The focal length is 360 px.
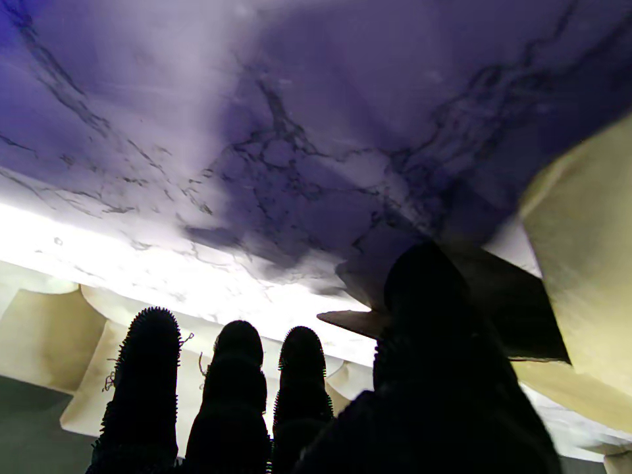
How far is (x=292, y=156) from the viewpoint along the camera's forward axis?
3.79 inches

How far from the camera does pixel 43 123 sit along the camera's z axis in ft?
0.337

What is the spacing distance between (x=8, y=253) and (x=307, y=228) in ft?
0.839

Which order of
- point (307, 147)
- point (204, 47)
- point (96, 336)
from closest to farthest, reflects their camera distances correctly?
1. point (204, 47)
2. point (307, 147)
3. point (96, 336)

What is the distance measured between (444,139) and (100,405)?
22.26 inches

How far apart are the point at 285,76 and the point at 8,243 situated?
0.253 metres

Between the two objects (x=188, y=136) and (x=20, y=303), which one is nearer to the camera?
(x=188, y=136)

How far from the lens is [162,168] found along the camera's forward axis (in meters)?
0.112

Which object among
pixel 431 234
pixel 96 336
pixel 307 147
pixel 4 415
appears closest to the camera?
pixel 307 147

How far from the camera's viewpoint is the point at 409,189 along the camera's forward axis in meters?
0.100

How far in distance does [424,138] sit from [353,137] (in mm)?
16

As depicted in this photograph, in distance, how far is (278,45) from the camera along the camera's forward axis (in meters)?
0.068

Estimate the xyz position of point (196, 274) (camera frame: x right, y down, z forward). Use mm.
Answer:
(-71, 23, 210)

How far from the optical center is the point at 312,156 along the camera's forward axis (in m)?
0.095

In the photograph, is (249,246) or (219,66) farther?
(249,246)

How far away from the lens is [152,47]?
0.073 meters

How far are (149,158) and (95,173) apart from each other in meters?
0.031

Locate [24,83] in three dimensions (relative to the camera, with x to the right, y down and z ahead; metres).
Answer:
(-0.075, -0.040, 0.089)

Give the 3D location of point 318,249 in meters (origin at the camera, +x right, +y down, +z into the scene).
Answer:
(0.001, 0.005, 0.145)

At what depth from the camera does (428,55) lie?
6.4 centimetres

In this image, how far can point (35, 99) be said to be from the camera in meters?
0.094

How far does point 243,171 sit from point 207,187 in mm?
19

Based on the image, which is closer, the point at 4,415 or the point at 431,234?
the point at 431,234
